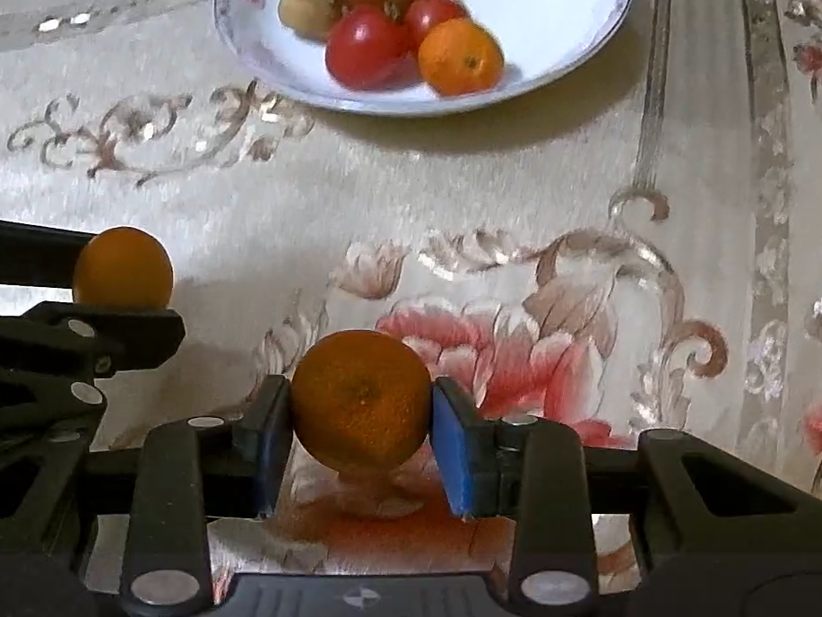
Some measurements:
Of the two, the red tomato and the bumpy round orange mandarin, which one is farther back?
=> The red tomato.
What is the distance between the shiny flowery cloth at (x=542, y=182) and the red tomato at (x=367, y=46), measured point to point in centimetres?
=> 8.3 centimeters.
Can I get the width of the red tomato in centimetres?
=> 2.8 centimeters.
